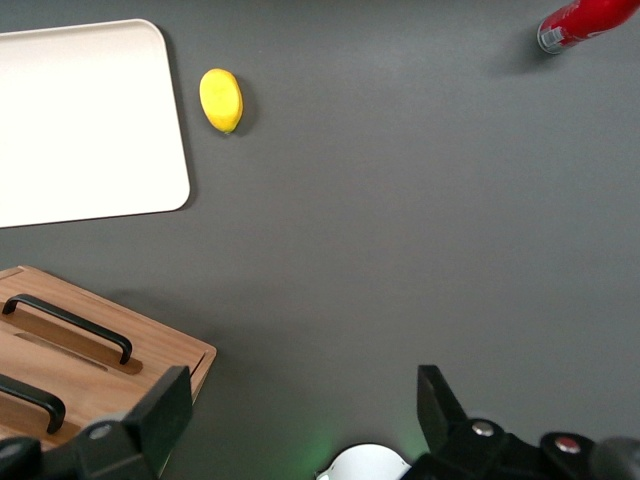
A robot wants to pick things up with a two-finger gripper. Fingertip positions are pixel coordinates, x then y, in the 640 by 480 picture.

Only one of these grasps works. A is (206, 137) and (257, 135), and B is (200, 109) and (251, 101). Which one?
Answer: B

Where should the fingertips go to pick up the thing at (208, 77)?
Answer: [[200, 107], [250, 97]]

